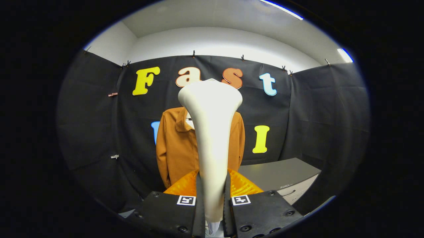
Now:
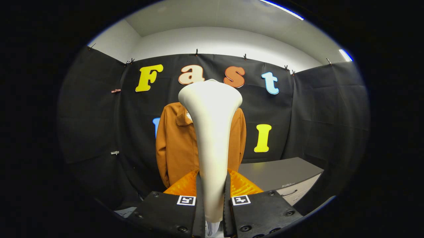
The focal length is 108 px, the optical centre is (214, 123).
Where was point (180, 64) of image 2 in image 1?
[177, 66]
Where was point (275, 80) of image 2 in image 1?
[272, 81]
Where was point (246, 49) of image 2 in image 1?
[245, 50]
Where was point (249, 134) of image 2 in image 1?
[248, 135]
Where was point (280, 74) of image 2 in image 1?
[278, 75]
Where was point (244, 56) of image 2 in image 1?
[242, 57]
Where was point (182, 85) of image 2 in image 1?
[179, 88]
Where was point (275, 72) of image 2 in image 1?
[273, 73]
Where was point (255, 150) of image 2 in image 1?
[253, 151]
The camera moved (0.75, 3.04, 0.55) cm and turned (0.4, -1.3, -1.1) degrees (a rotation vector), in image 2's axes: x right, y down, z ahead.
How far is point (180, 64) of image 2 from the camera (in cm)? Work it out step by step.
Same point in image 1: (177, 66)
Lens distortion: too large to triangulate
Depth ≈ 83.2 cm
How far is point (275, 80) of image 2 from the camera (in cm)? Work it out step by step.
Same point in image 1: (272, 81)
Lens distortion: too large to triangulate
Depth ≈ 91.6 cm
